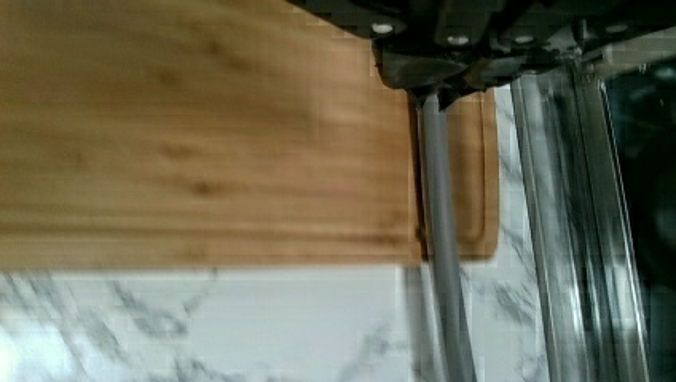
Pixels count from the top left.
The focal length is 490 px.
camera range gap the surface at (286, 279) over the surface at (182, 350) ... 4 cm
direct distance the surface at (182, 350)–the surface at (286, 279) ... 6 cm
the surface at (249, 268) z-depth ... 23 cm
